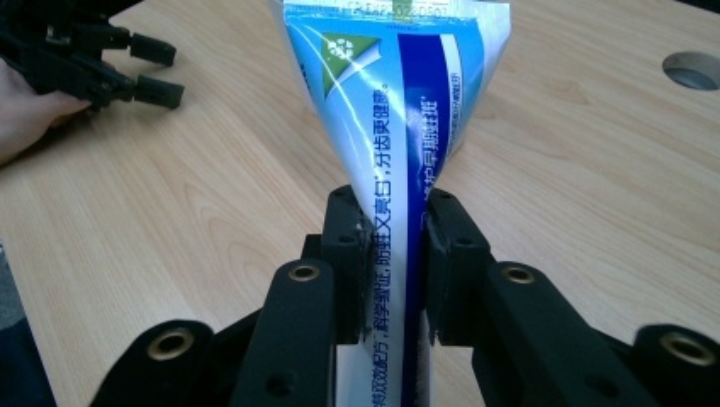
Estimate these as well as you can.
Judge whether the surface at 613,58 lies more than 20 cm away from the camera. Answer: yes
If I'm looking through this camera, how far away is the tube located at 399,128? Measure in cm. Answer: 8.6 cm
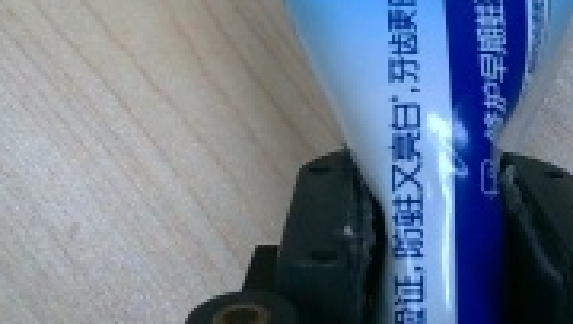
Judge whether the toothpaste tube located at 450,11 lies more than 4 cm away from the camera. Answer: yes
If I'm looking through this camera, how far away is the surface at 542,201? Measure in cm. Answer: 8.1 cm
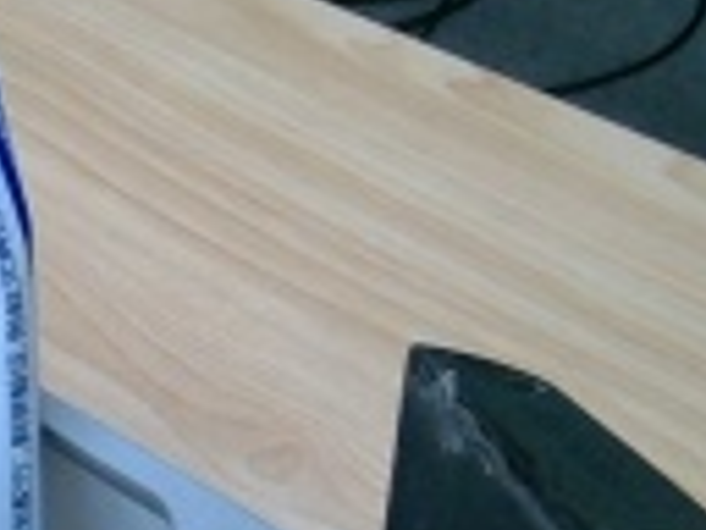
Judge whether the surface at 361,57 lies more than 20 cm away from the camera. Answer: yes
If I'm looking through this camera, how far away is the surface at 2,444? Measure in cm. Answer: 16.1 cm
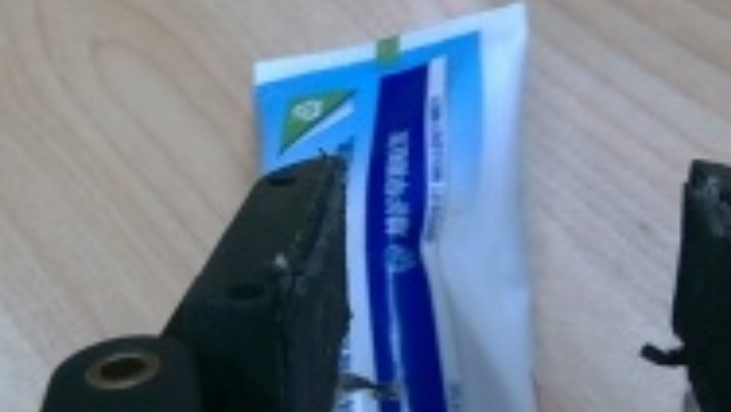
Judge whether the surface at 138,165 lies more than 26 cm away from the camera. Answer: no
If I'm looking through this camera, how far away is the tube located at 433,375? Measure in cm. Answer: 13.2 cm
